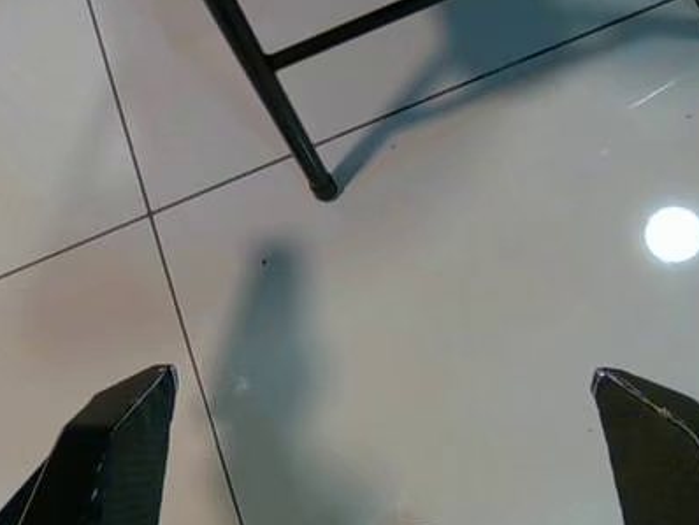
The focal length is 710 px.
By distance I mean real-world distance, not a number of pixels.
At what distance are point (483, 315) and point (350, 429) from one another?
6.71 inches

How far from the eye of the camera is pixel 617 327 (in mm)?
661

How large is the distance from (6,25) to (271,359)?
0.544m

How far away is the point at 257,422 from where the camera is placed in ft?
2.298

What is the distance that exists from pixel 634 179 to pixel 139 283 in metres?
0.520

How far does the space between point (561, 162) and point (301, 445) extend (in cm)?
37.8

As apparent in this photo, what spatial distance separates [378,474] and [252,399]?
148 mm

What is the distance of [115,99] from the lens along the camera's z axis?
82.0cm

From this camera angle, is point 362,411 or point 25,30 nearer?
point 362,411

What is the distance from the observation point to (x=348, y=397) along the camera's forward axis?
0.689 m

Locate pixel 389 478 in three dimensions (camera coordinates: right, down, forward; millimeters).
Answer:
(37, 205, 663)

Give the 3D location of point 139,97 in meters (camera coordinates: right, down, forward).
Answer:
(-0.242, -0.190, 0.813)

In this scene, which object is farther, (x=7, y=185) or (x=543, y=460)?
(x=7, y=185)

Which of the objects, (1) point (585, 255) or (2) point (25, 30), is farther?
(2) point (25, 30)

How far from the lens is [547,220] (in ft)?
2.282

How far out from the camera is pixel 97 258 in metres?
0.782

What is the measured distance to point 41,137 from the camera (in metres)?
0.833

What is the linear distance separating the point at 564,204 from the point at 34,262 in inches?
22.99

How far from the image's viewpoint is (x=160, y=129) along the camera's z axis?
0.799m

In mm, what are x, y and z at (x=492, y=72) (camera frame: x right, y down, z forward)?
(146, -194, 737)

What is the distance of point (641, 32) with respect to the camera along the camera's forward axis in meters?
0.718
